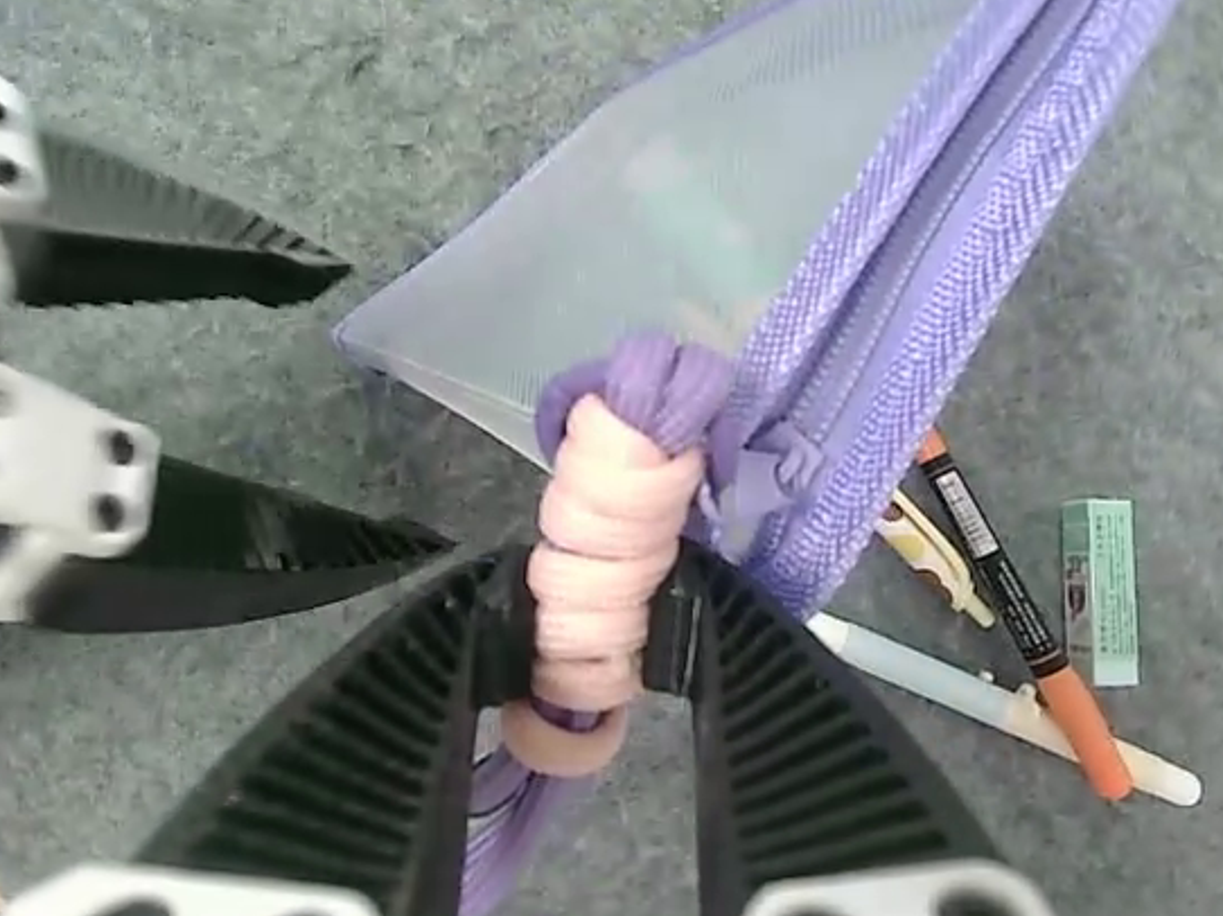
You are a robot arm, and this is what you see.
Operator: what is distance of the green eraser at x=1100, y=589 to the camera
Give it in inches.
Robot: That's 12.8 inches.
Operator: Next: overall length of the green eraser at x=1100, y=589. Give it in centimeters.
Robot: I'd guess 5.9 centimeters.
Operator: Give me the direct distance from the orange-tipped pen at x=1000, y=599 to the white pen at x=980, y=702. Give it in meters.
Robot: Somewhere around 0.033 meters.
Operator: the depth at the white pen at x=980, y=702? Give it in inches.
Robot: Depth: 12.6 inches.
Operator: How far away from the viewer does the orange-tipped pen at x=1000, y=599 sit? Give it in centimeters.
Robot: 32.3 centimeters from the camera.
